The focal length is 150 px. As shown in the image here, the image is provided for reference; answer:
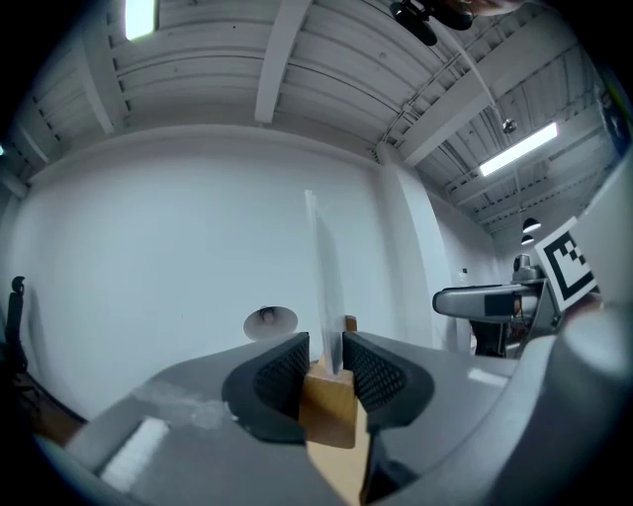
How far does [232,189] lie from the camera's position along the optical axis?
0.89 m

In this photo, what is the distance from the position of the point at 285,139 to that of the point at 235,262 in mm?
1147

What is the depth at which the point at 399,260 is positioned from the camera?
1.29 m

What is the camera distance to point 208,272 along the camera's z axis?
2.379 ft

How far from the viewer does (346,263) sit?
1073mm

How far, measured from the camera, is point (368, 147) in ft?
4.91

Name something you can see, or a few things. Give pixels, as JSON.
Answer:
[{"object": "small wooden block", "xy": [328, 406]}, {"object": "clear upright card", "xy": [324, 287]}]

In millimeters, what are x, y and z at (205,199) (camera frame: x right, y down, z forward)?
(-759, -377, 803)

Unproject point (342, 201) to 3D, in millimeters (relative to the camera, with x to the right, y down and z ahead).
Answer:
(183, -471, 1218)

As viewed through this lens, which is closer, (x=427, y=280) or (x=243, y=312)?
(x=243, y=312)

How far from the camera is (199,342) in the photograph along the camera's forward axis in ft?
2.00

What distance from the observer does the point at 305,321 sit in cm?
86.2

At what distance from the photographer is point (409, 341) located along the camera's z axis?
1090mm

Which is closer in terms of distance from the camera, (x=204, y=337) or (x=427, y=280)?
(x=204, y=337)

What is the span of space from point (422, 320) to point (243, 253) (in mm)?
1406

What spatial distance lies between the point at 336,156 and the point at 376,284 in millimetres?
1280

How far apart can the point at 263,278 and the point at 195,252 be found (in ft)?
1.43

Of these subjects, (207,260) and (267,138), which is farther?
(267,138)
